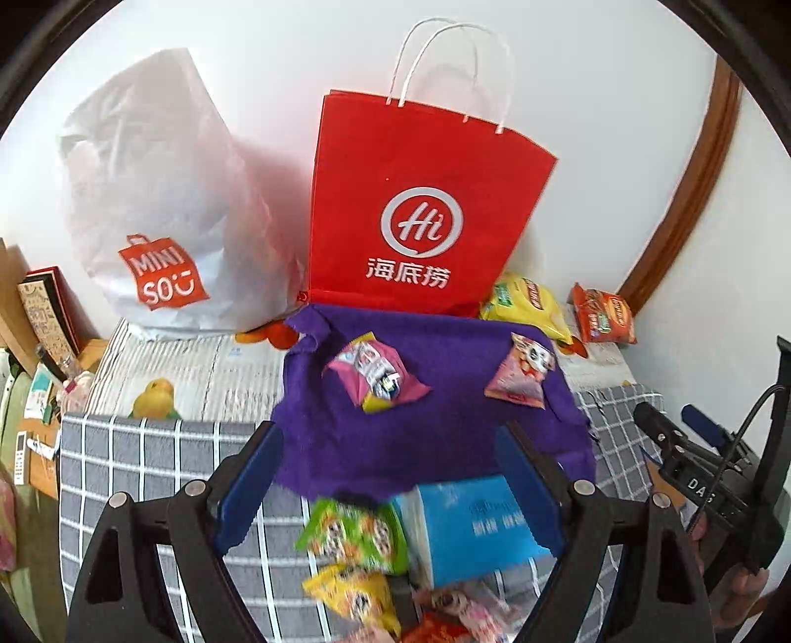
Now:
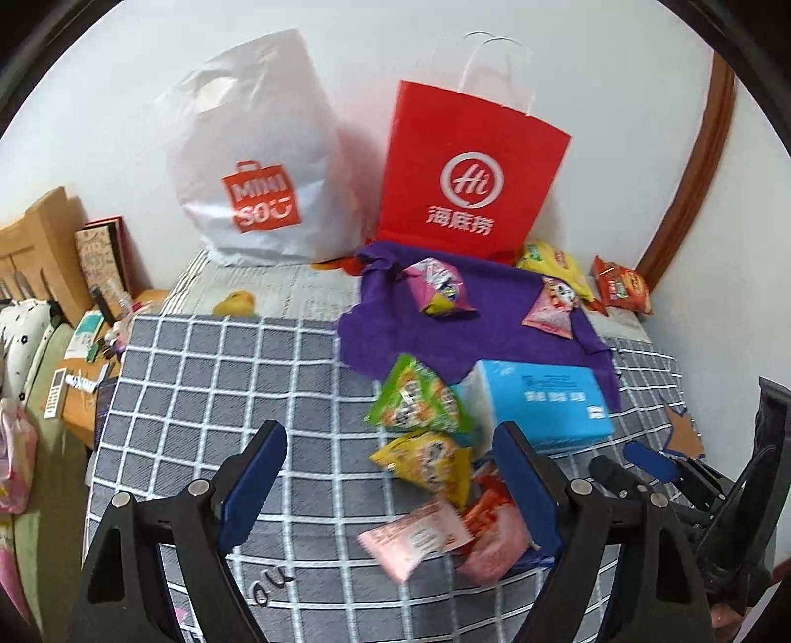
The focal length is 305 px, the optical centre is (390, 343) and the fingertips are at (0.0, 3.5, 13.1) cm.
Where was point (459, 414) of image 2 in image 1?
[392, 551]
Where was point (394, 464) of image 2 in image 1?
[325, 598]
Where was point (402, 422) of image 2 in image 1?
[330, 557]
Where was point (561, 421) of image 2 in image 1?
[515, 547]
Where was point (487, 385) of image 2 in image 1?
[425, 522]
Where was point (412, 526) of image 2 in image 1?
out of view
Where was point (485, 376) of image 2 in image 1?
[423, 510]
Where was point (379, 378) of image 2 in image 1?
[307, 497]
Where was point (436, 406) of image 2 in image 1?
[364, 547]
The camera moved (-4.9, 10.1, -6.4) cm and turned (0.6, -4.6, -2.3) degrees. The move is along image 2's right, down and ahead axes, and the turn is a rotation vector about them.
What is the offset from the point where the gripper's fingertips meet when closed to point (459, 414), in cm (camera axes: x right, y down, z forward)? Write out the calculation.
Same point in image 1: (392, 551)
Lens distortion: too large to triangulate
Estimated depth ≈ 26.0 cm
Right of the camera ≈ 6.1 cm
Down from the camera ≈ 6.3 cm
Offset = (right, down, depth) - fingertips = (6.1, 6.3, 26.0) - (0.0, 3.5, 13.1) = (6.1, 2.8, 12.9) cm
Between the fingers? no
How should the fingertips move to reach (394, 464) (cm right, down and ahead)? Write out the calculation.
Same point in image 1: (325, 598)
Lens distortion: too large to triangulate
Estimated depth ≈ 23.8 cm
Right of the camera ≈ 0.4 cm
Down from the camera ≈ 9.9 cm
Offset = (right, down, depth) - fingertips = (0.4, 9.9, 23.8) - (0.0, 3.5, 13.1) = (0.4, 6.4, 10.7) cm
Between the fingers? no
